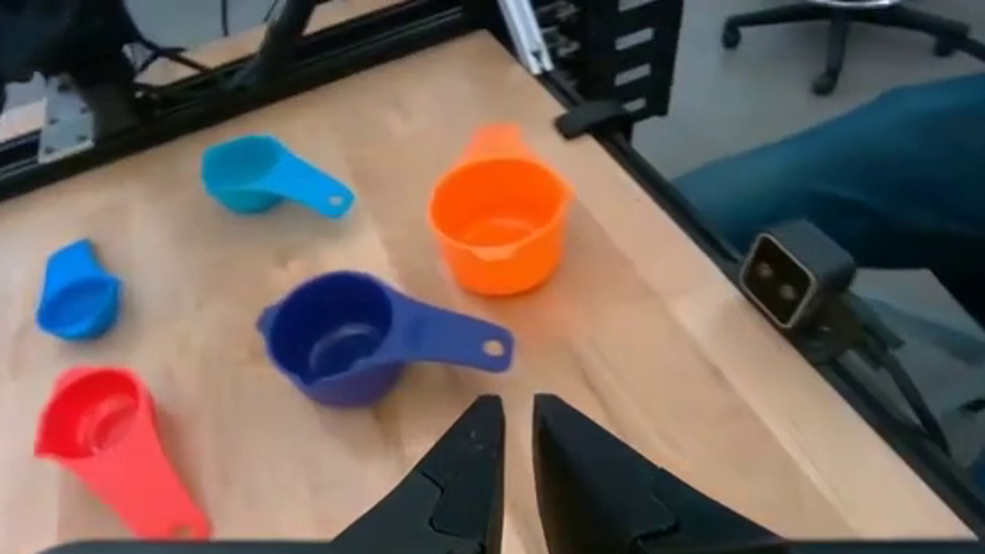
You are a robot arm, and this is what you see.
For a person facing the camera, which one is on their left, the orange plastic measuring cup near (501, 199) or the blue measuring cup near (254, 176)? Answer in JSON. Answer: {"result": "the orange plastic measuring cup"}
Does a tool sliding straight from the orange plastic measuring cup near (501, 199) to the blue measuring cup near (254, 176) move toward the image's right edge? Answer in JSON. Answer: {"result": "no"}
